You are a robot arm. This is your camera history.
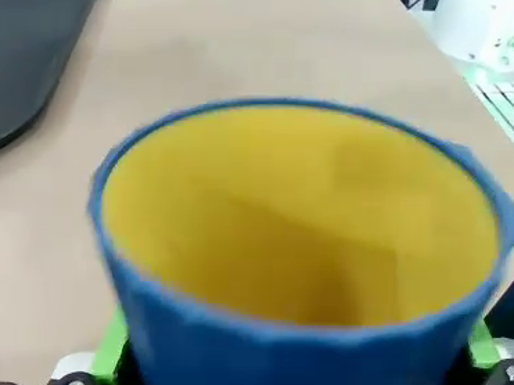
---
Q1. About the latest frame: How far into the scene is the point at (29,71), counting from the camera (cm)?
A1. Its depth is about 36.4 cm.

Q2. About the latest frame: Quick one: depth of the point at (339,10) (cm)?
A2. 45.5 cm.

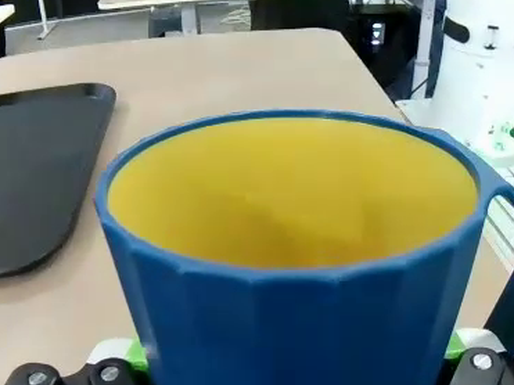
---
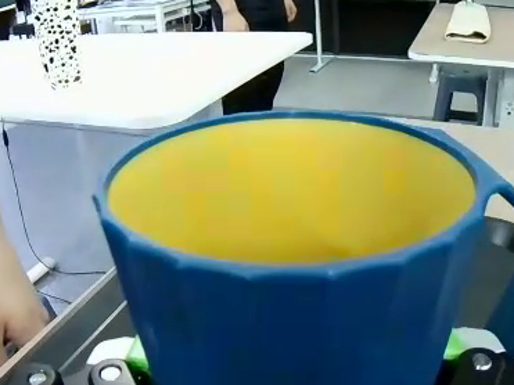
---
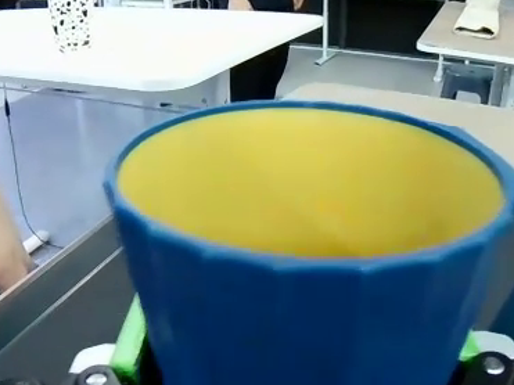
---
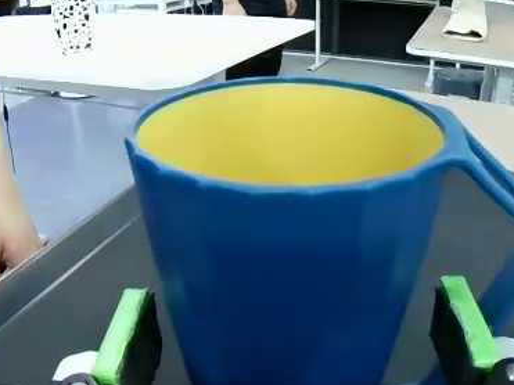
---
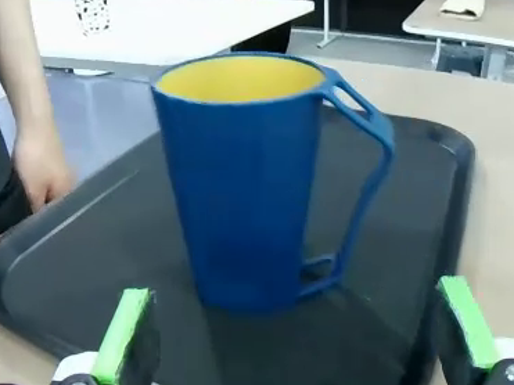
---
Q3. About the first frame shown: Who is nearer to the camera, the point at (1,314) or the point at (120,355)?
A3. That would be the point at (120,355).

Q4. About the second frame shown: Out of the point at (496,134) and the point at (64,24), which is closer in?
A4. The point at (496,134) is closer to the camera.

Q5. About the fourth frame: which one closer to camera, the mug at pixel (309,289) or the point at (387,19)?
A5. The mug at pixel (309,289) is nearer.

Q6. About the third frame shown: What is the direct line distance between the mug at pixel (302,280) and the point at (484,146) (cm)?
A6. It's about 44.9 cm.

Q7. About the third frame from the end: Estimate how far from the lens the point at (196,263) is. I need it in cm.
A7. The camera is 6.9 cm from the point at (196,263).

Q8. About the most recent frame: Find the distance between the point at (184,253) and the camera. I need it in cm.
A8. Its depth is about 30.3 cm.

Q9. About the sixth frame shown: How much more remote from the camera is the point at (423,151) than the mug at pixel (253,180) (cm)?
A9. Around 19.7 cm deeper.

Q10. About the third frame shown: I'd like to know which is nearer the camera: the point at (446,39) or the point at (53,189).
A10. Looks like the point at (446,39).

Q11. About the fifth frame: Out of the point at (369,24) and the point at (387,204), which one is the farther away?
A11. the point at (369,24)

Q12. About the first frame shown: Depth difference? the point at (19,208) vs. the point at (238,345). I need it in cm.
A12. Depth difference is 18.8 cm.

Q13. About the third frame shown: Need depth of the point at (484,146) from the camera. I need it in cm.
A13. About 45.5 cm from the camera.

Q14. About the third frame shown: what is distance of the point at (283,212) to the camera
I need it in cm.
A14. 13.4 cm from the camera.

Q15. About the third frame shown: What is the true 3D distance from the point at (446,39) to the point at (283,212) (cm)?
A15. Somewhere around 146.0 cm.

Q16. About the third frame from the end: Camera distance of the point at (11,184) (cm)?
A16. I'd say 218.0 cm.

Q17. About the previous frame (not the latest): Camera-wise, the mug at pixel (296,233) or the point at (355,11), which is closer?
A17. Going with the mug at pixel (296,233).

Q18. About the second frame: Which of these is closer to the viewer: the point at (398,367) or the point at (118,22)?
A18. The point at (398,367) is closer to the camera.

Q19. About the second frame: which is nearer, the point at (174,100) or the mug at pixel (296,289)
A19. The mug at pixel (296,289), it seems.

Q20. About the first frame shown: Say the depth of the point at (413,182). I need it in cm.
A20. It's about 11.0 cm away.

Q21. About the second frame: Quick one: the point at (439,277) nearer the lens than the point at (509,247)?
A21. Yes

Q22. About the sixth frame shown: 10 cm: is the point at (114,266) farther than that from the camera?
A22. Yes

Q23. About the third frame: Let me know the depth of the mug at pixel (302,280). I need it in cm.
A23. Approximately 6.6 cm.

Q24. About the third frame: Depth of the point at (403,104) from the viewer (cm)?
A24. 313.0 cm.

